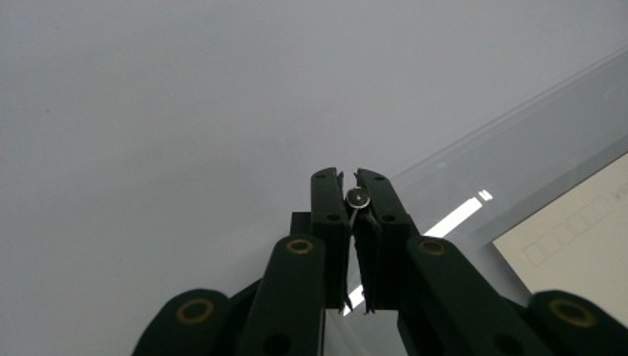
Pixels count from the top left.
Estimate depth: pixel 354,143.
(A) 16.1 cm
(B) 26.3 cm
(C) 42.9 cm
A
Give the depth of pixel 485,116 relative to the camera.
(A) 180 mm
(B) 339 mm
A
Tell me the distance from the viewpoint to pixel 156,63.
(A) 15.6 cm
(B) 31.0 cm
A
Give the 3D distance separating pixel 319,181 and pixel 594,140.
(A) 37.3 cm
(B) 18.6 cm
B
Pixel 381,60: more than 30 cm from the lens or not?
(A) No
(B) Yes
A
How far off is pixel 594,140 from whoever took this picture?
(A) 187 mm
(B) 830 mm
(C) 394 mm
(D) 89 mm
A
